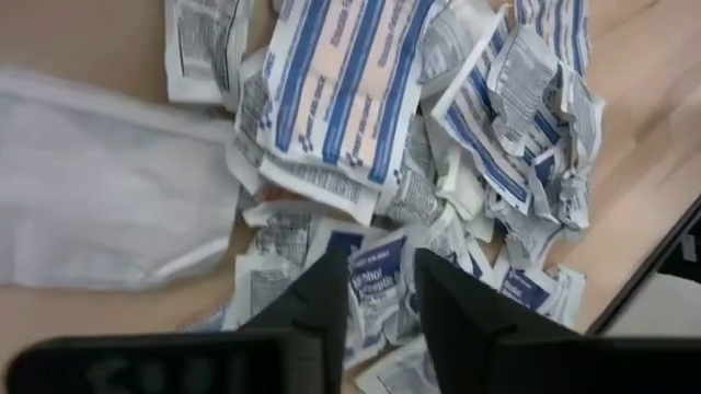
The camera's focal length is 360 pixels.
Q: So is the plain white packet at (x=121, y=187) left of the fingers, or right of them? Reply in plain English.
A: To center on the plain white packet at (x=121, y=187), the arm must translate left.
